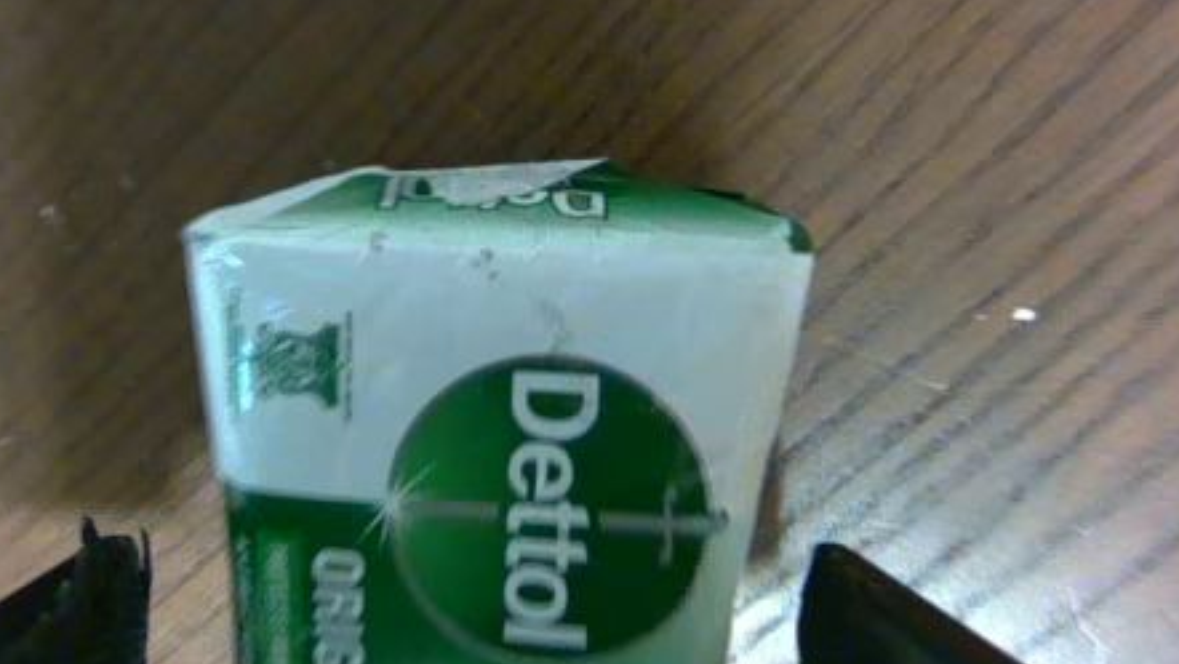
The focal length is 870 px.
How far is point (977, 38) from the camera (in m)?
0.091
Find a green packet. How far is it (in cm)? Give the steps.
Pixel: (500, 334)
Opposite edges: (217, 470), (764, 470)
Size in pixels = 764 - 217 = 547 px
True size ≈ 4.8 cm
Distance from the camera = focal length × true size / size in pixels = 870 × 4.8 / 547 = 7.6 cm
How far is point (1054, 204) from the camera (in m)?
0.094
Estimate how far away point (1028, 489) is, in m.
0.100
